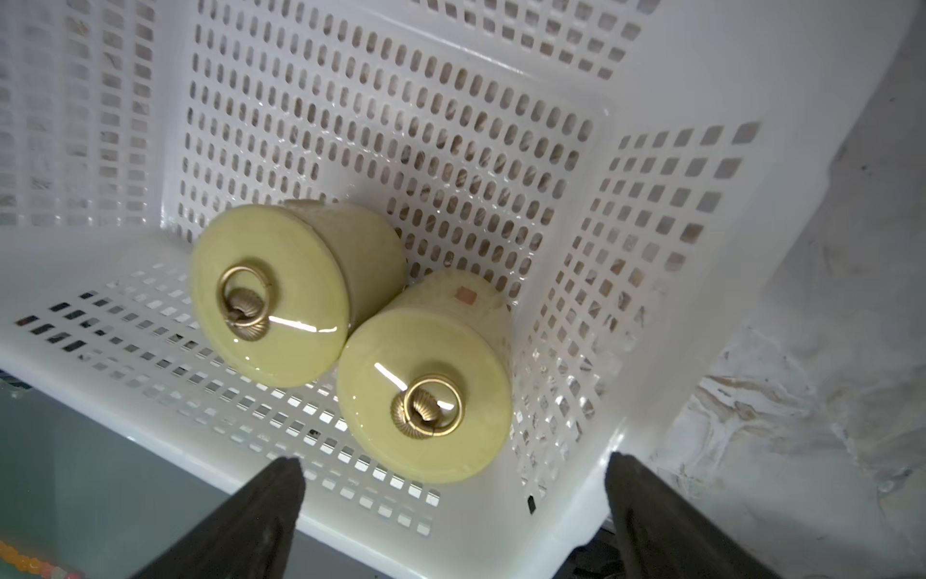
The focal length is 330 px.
Compute the up-down displacement of the white basket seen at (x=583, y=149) from the gripper's pointing axis in the gripper's frame.
A: down 7.1 centimeters
B: up 7.1 centimeters
B
From the jaws, how far left or right is the white basket?
A: right 7.1 centimeters
B: left 7.1 centimeters
A
How far is the white basket beyond where the jaws currently end, along the gripper axis?
A: 6.7 centimeters
B: 1.6 centimeters
C: 13.6 centimeters
D: 3.3 centimeters
C
